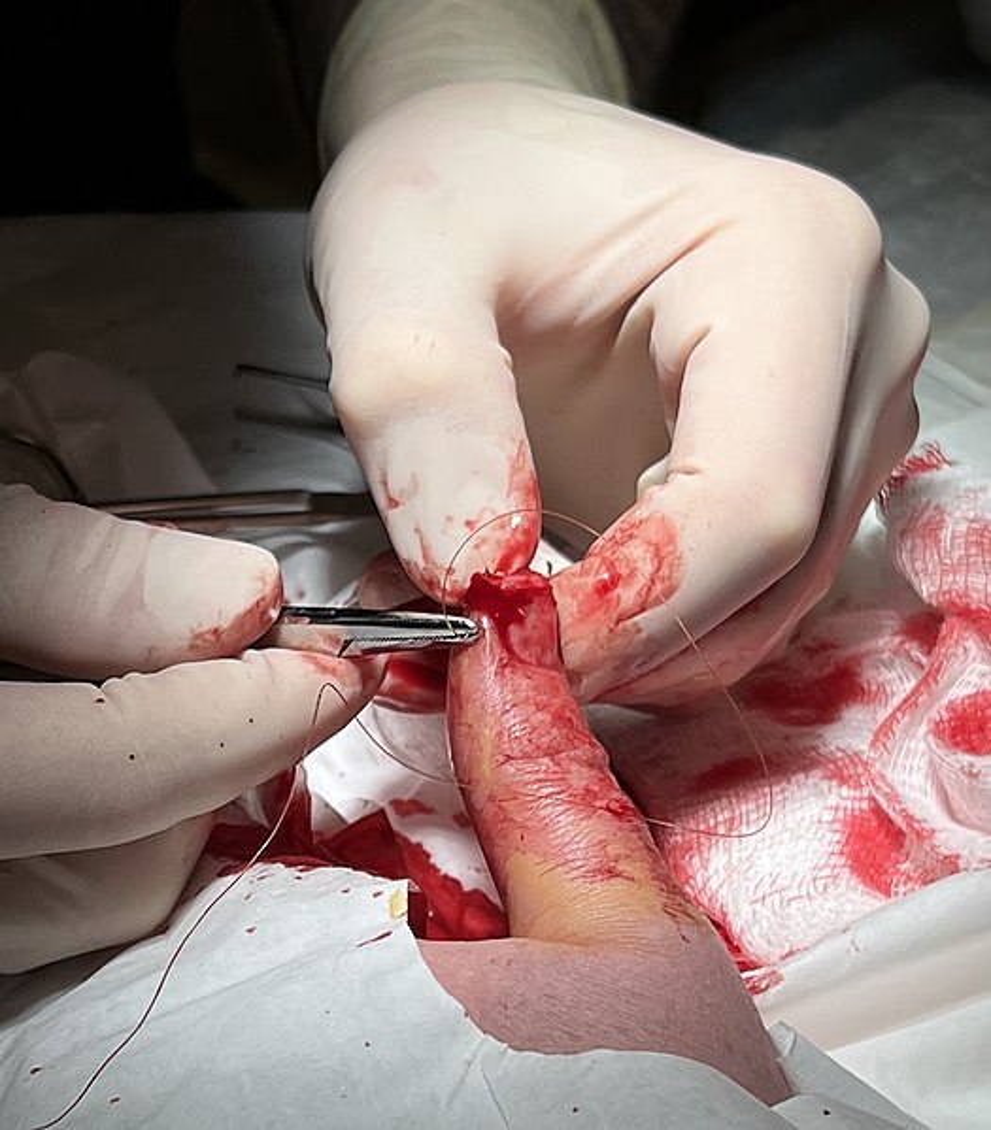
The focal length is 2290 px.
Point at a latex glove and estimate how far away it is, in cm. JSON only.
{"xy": [612, 361], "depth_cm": 39.3}
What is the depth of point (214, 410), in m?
0.474
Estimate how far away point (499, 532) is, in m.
0.346
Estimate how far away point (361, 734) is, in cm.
40.0
